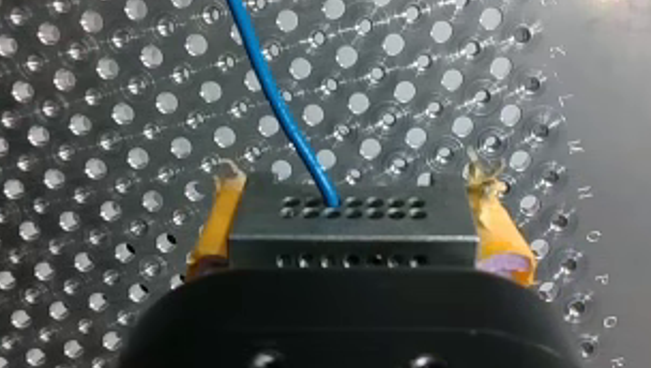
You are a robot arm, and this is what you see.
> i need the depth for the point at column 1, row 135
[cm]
29.3 centimeters
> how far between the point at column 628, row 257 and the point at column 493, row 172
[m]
0.068 meters
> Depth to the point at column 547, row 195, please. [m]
0.267 meters
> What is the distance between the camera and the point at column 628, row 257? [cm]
26.8 centimeters
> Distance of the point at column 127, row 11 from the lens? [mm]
272 millimeters
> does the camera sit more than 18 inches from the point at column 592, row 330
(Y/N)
N
